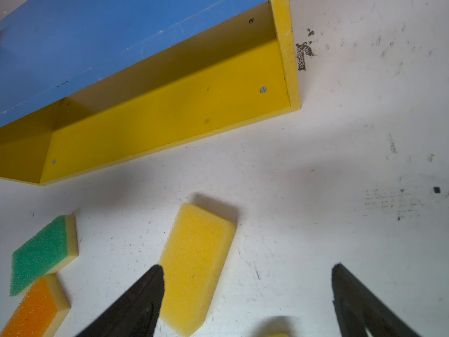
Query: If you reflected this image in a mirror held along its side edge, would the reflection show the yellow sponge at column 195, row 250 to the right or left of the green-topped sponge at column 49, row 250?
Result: left
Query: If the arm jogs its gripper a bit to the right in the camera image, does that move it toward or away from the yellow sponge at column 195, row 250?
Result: away from
